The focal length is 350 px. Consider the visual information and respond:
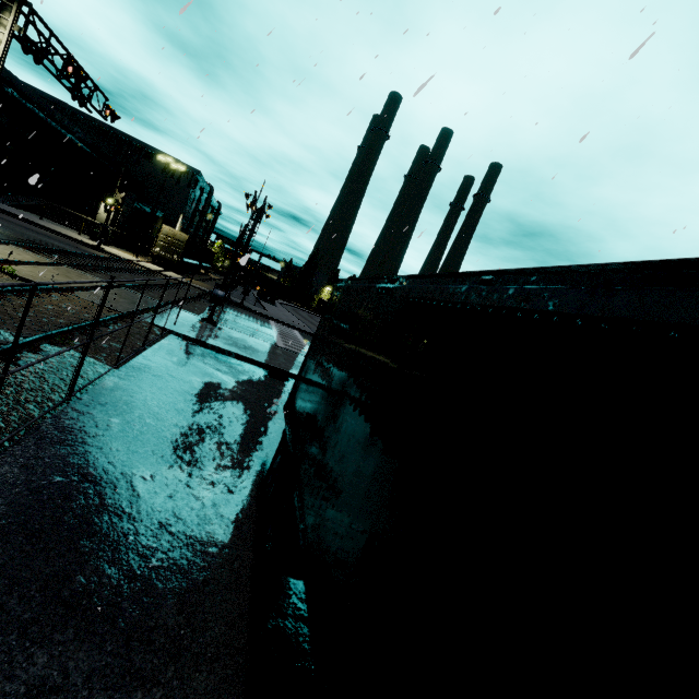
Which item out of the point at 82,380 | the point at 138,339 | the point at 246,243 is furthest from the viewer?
the point at 246,243

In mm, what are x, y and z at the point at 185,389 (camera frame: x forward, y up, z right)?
(8734, -996, -4108)

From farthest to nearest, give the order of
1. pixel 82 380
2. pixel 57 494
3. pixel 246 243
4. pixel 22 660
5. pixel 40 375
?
pixel 246 243 → pixel 82 380 → pixel 40 375 → pixel 57 494 → pixel 22 660

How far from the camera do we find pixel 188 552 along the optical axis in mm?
4285

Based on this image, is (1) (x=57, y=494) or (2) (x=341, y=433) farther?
(1) (x=57, y=494)

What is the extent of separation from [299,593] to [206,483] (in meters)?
2.35

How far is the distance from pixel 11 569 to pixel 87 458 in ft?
5.91

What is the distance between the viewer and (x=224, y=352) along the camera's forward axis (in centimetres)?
1324

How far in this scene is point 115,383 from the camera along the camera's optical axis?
705cm

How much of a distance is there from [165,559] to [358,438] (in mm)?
2916

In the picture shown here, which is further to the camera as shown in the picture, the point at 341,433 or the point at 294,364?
the point at 294,364

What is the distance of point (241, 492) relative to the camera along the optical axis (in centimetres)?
590

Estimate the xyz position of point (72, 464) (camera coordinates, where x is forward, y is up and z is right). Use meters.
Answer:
(4.43, -1.46, -3.51)

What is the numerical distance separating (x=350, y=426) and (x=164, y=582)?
2.70 metres

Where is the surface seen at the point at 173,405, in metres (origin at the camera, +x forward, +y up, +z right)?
(7.57, -1.22, -3.82)

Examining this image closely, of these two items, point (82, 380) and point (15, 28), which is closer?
point (82, 380)

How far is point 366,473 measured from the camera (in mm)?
2723

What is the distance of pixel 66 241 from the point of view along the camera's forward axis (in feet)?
85.7

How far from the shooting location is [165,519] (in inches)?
182

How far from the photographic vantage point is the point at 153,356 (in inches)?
376

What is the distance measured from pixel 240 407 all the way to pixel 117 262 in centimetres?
2338

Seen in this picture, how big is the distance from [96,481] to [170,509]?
3.29ft

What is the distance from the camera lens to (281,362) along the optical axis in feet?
49.9
